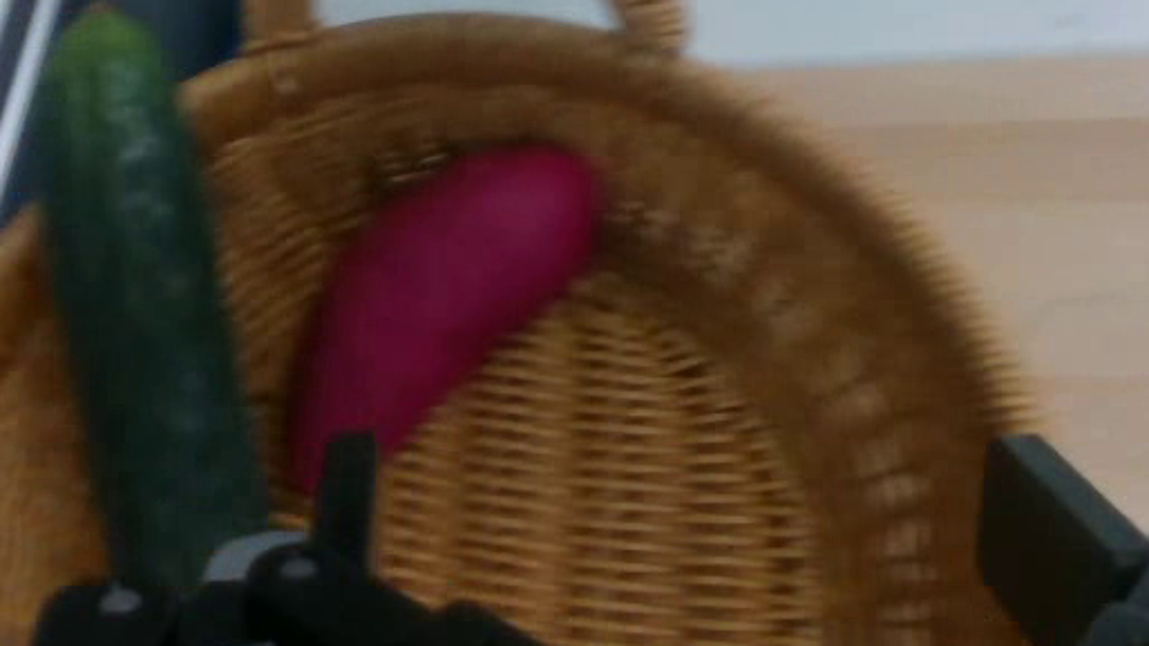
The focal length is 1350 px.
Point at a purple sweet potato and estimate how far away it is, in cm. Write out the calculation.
Location: (437, 285)
Endpoints: (291, 425), (574, 155)
Span in the image = sqrt((574 - 291)^2 + (425 - 155)^2) = 391 px
True span: about 10.0 cm
Distance from the camera = focal length * true span / span in the image = 1350 * 10.0 / 391 = 34.5 cm
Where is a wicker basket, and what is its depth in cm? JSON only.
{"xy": [805, 271], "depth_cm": 32.4}
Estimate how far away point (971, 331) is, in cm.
28.5
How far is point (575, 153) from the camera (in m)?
0.349
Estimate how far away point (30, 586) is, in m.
0.345
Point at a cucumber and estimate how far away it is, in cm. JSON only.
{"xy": [146, 318], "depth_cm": 30.2}
